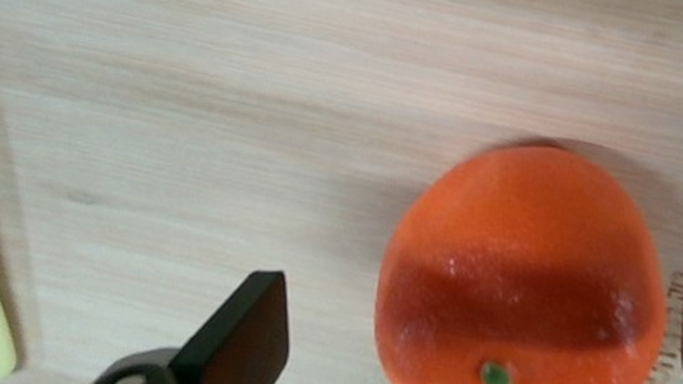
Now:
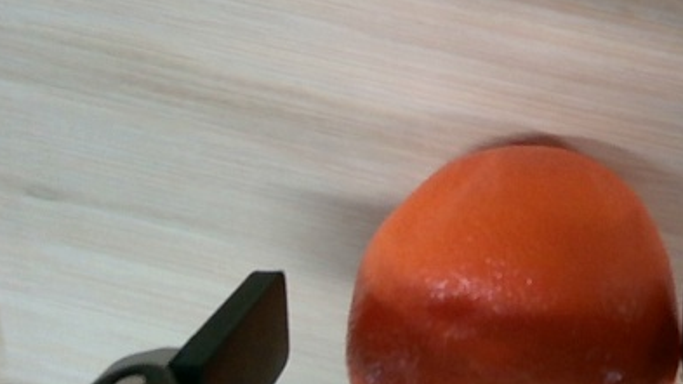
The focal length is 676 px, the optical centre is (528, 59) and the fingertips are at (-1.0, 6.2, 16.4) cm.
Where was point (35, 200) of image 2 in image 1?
[76, 204]
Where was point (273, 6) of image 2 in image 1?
[289, 29]
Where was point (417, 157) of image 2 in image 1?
[414, 161]
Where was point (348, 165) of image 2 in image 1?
[353, 169]
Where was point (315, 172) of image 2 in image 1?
[324, 176]
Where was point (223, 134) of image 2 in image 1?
[244, 143]
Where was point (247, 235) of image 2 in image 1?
[264, 233]
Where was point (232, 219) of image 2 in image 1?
[251, 219]
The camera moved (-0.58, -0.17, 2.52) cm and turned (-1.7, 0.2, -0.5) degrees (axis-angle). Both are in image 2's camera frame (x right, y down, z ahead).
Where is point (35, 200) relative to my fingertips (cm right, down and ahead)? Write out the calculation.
Same point in image 1: (76, 204)
Lens distortion: small
With the camera's turn undone = (76, 204) rotated by (1.7, -0.2, 0.5) degrees = (74, 180)
Parallax in x = 74 - 35 = 39 px
Pixels from centre = 74 - 528 = -454 px
Depth = (focal length * move right - pixels from centre * move ahead) / parallax = (676 * (-0.58) - (-454) * 2.52) / 39 = (-392.08 - (-1144.08)) / 39 = 752 / 39 = 19.3 cm
Right of the camera ≈ -14.3 cm
Down from the camera ≈ 4.1 cm
From the fingertips = (right, down, depth) - fingertips = (-14.3, 4.1, 19.3) - (-1.0, 6.2, 16.4) = (-13.3, -2.1, 2.9) cm
Between the fingers? no
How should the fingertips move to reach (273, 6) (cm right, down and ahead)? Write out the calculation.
Same point in image 1: (289, 29)
Lens distortion: small
With the camera's turn undone = (289, 29) rotated by (1.7, -0.2, 0.5) degrees = (286, 7)
Parallax in x = 286 - 273 = 13 px
Pixels from centre = 286 - 528 = -242 px
Depth = (focal length * move right - pixels from centre * move ahead) / parallax = (676 * (-0.58) - (-242) * 2.52) / 13 = (-392.08 - (-609.84)) / 13 = 217.76 / 13 = 16.8 cm
Right of the camera = (x - centre x) * depth / focal length = (273 - 528) * 16.8 / 676 = -6.3 cm
Down from the camera = (y - centre y) * depth / focal length = (6 - 59) * 16.8 / 676 = -1.3 cm
From the fingertips = (right, down, depth) - fingertips = (-6.3, -1.3, 16.8) - (-1.0, 6.2, 16.4) = (-5.3, -7.5, 0.4) cm
Between the fingers? no
